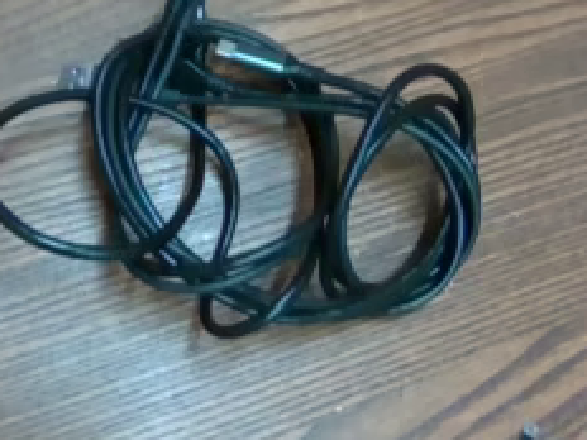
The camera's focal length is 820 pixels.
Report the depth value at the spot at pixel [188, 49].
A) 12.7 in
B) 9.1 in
A) 12.7 in
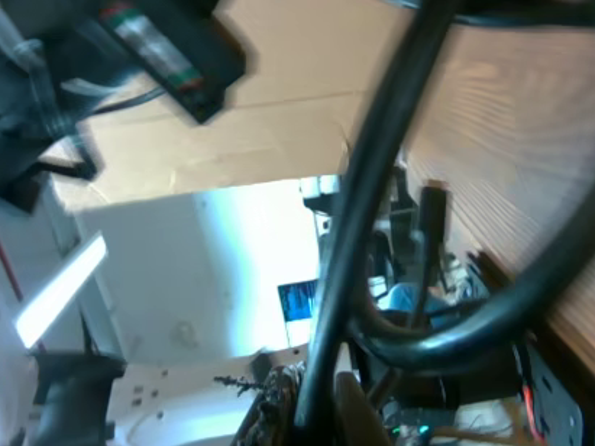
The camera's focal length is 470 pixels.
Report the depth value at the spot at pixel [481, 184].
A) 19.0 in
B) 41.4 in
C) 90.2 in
A) 19.0 in
